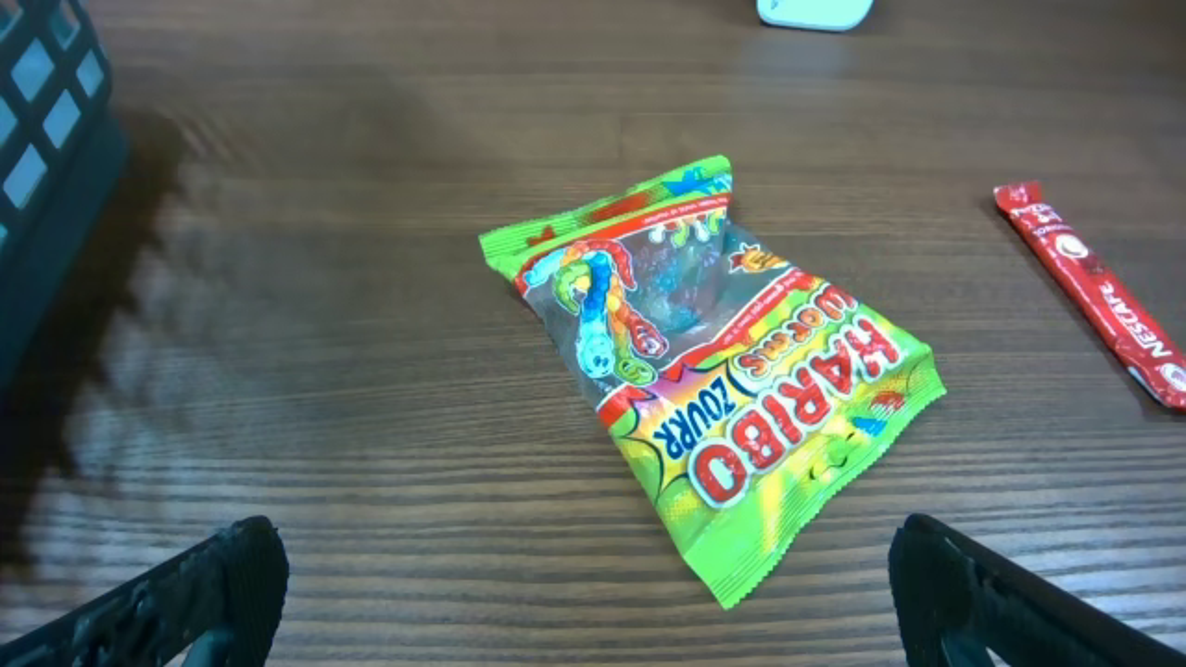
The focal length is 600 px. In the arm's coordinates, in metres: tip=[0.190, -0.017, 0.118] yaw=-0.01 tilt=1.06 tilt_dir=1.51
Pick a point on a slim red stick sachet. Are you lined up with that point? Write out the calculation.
Slim red stick sachet: pixel (1131, 330)
Where the gripper would land if it went straight down: (552, 653)
Offset right in the image: about 0.289 m
Offset up in the image: about 0.152 m
Image right, in the arm's axes = (cos(yaw), sin(yaw)) = (cos(-0.01), sin(-0.01)) = (1.000, -0.010)
Image up, in the arm's axes = (-sin(yaw), cos(yaw)) = (0.010, 1.000)
Move = offset right * image right + offset up * image up = 0.289 * (1.000, -0.010) + 0.152 * (0.010, 1.000) = (0.291, 0.149) m
Goal = tip + move = (0.190, -0.017) + (0.291, 0.149) = (0.481, 0.132) m
Distance to move = sqrt(0.291^2 + 0.149^2) = 0.327 m
Lined up (within 0.02 m)? 0.327 >= 0.02, so no
